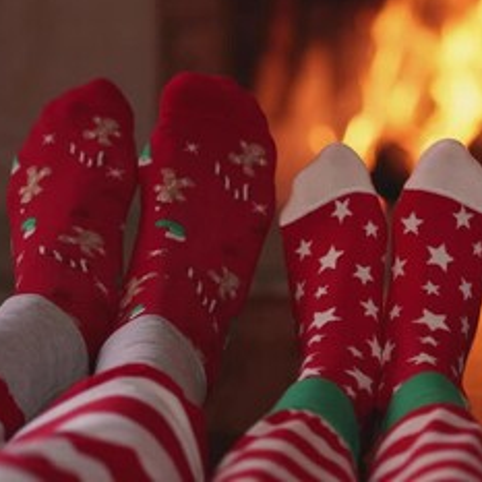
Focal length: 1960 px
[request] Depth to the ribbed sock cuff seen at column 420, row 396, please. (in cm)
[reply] 156.6 centimetres
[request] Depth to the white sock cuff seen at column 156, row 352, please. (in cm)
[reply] 153.8 centimetres
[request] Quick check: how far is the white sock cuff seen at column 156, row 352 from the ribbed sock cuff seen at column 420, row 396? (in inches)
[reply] 8.4 inches
